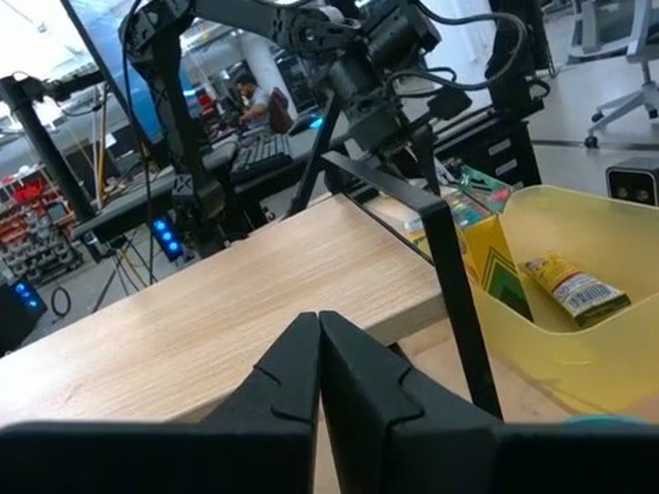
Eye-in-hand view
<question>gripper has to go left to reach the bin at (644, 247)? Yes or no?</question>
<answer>no</answer>
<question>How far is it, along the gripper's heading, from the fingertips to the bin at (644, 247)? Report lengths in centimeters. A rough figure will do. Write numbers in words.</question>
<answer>eighteen centimetres</answer>
